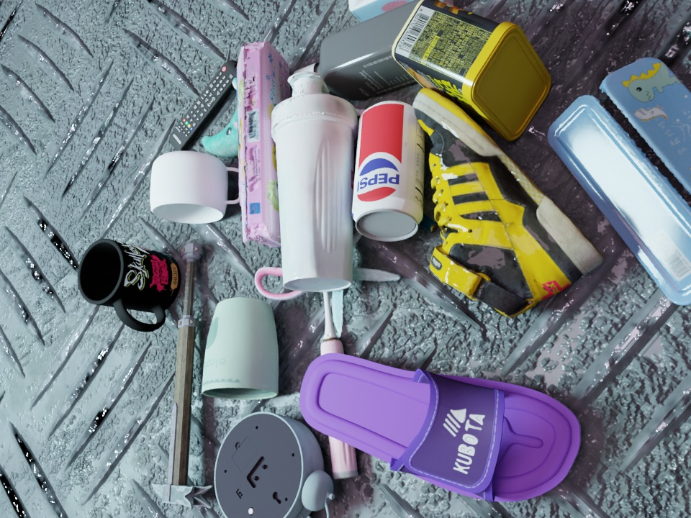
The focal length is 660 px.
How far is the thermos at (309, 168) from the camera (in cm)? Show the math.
Edge pixels: (313, 73), (313, 291)
Actual size across the view ≈ 23.2 cm
Size in the image = 291 − 73 = 218 px
Distance = focal length × actual size ÷ size in the image = 660 × 23.2 ÷ 218 = 70.2 cm
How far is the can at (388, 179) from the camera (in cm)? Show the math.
Edge pixels: (390, 100), (387, 241)
Actual size across the view ≈ 14.4 cm
Size in the image = √((390 − 387)² + (241 − 100)²) = 141 px
Distance = focal length × actual size ÷ size in the image = 660 × 14.4 ÷ 141 = 67.4 cm
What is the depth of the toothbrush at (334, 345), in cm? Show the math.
Edge pixels: (322, 293), (345, 478)
Actual size across the view ≈ 20.0 cm
Size in the image = √((345 − 322)² + (478 − 293)²) = 186 px
Distance = focal length × actual size ÷ size in the image = 660 × 20.0 ÷ 186 = 71.0 cm
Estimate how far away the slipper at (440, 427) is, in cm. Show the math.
Edge pixels: (300, 407), (576, 455)
Actual size across the view ≈ 25.6 cm
Size in the image = √((576 − 300)² + (455 − 407)²) = 280 px
Distance = focal length × actual size ÷ size in the image = 660 × 25.6 ÷ 280 = 60.3 cm
